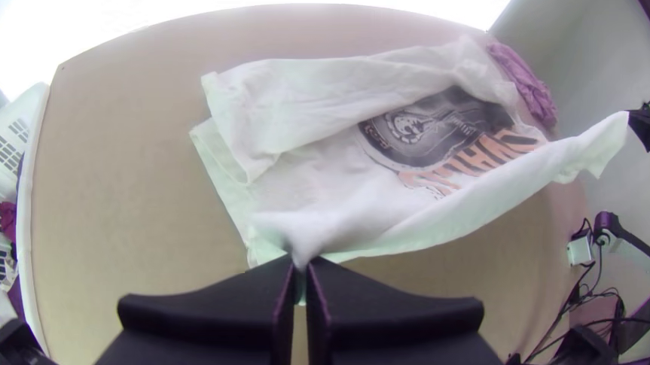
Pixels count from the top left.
Prompt: How far back from the lens is point (160, 189) in cm? A rough figure will do. Digits only.
Response: 24

Prompt: Does point (161, 253) fall at a range of less than 10 centimetres from the camera?
Response: no

Prompt: In this picture, how far from the camera is point (398, 60) in cm? A rough figure will do. Digits only.
Response: 36

Prompt: Let me know the depth of point (438, 4). [cm] A rough figure will do. Digits only.
Response: 73

Prompt: Give me the depth of the t-shirt at (318, 146). [cm] A rough figure will do. Digits only.
Response: 28

